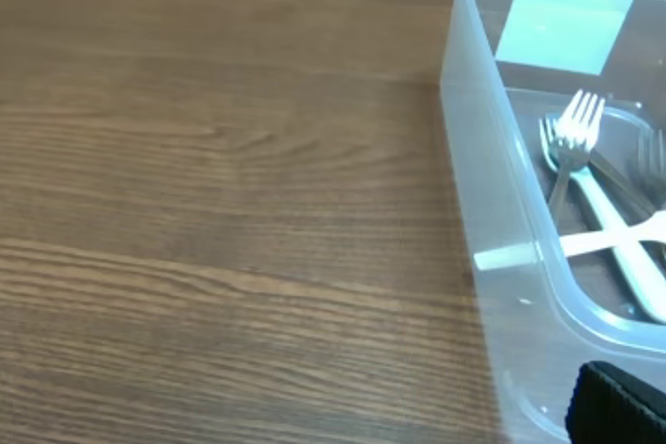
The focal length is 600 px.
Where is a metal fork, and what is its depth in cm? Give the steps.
Location: (572, 135)
Edge pixels: (546, 141), (588, 160)
Apparent size = sqrt((588 - 546)^2 + (160 - 141)^2) = 46 px
Real size: about 3.0 cm
Distance from the camera = focal length * real size / apparent size = 600 * 3.0 / 46 = 39.1 cm
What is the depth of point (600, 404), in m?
0.088
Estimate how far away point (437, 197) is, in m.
0.371
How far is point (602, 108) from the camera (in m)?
0.420
